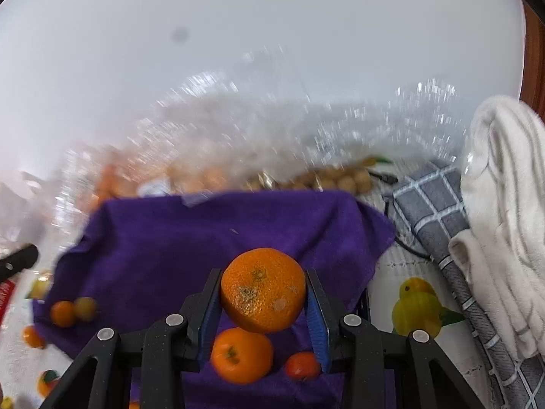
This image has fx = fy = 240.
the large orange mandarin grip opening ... 38 mm.
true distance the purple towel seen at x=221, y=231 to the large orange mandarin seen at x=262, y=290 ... 163 mm.
